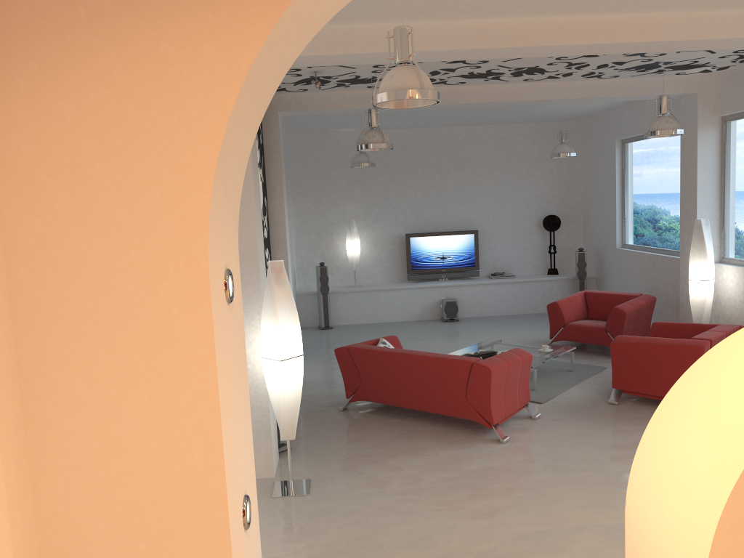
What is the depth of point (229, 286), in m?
1.887
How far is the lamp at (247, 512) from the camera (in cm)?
197.4
